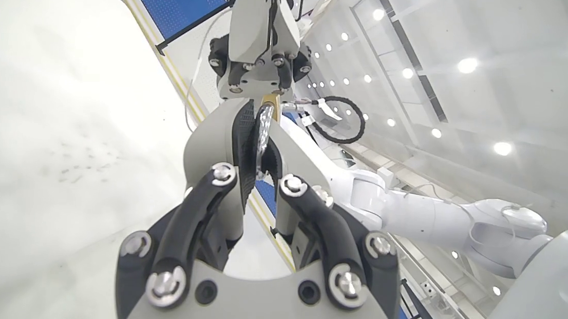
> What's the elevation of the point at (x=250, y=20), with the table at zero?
about 220mm
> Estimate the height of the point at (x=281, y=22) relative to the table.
about 236mm
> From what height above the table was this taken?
about 204mm
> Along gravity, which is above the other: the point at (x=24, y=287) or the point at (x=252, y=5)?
the point at (x=252, y=5)
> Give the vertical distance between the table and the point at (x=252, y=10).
about 224mm
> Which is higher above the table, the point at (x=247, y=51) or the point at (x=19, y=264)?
the point at (x=247, y=51)
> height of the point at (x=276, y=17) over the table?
about 234mm
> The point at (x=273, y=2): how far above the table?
about 236mm
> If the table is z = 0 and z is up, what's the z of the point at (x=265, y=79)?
about 214mm
